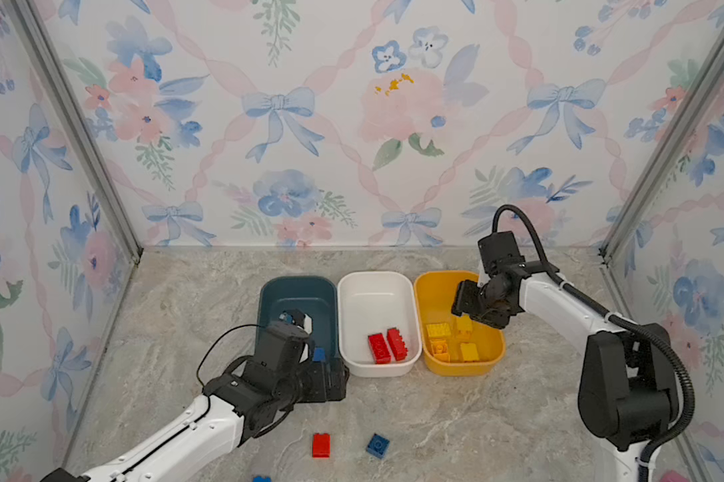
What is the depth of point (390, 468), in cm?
89.2
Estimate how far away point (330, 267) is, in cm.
120.3
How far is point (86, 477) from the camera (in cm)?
45.6
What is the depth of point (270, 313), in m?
1.092
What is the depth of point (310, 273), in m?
1.182
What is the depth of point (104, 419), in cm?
95.1
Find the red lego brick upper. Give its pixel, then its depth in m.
(381, 355), 1.023 m
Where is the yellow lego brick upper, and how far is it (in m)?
(438, 333), 1.054 m
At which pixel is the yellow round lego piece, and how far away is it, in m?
(438, 346), 1.006 m
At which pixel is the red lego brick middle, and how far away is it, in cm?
(400, 350), 102.4 cm
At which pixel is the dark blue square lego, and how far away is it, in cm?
(377, 445), 89.9 cm
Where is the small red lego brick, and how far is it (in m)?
(322, 443), 0.915 m
